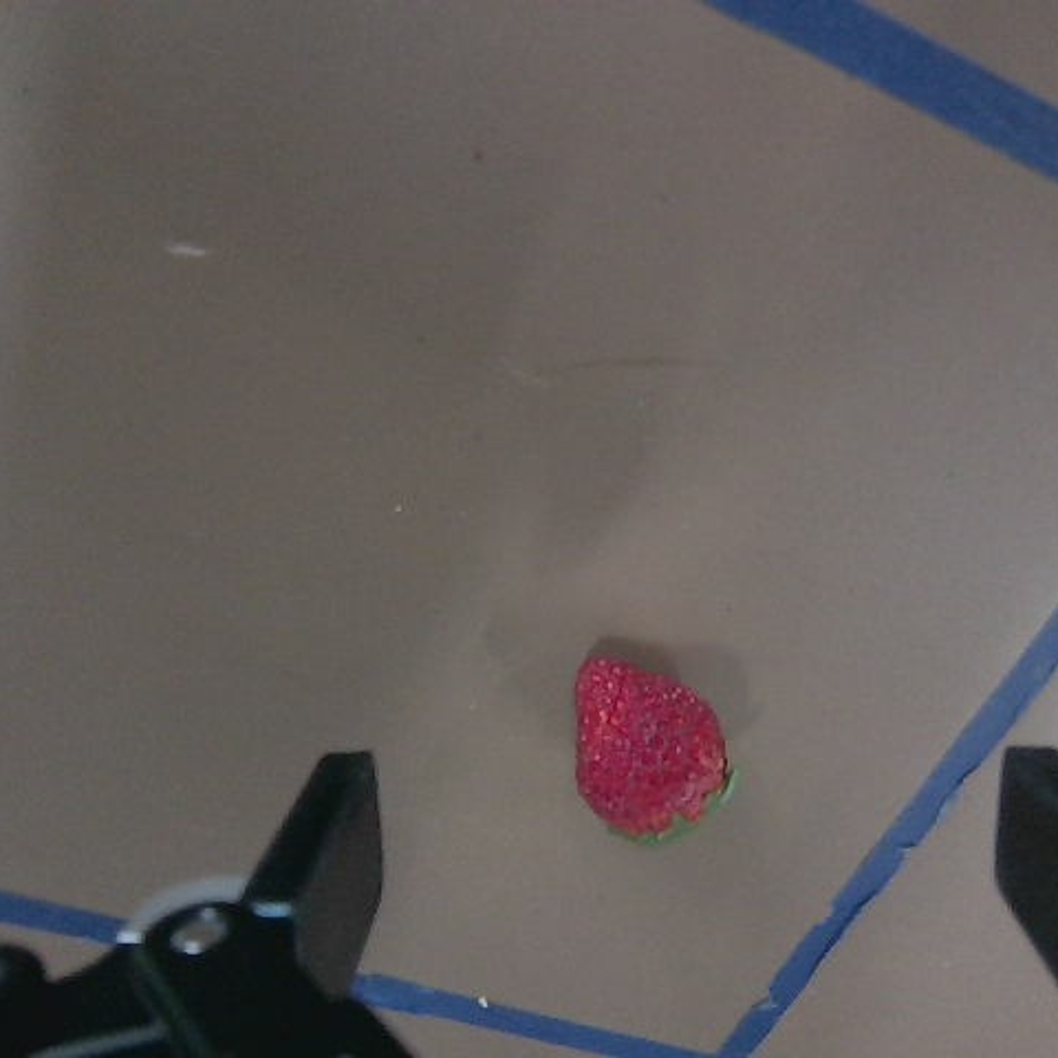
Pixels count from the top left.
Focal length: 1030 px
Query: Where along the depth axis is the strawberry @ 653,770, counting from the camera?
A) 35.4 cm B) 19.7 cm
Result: B
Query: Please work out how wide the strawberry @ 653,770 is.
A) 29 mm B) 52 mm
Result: A
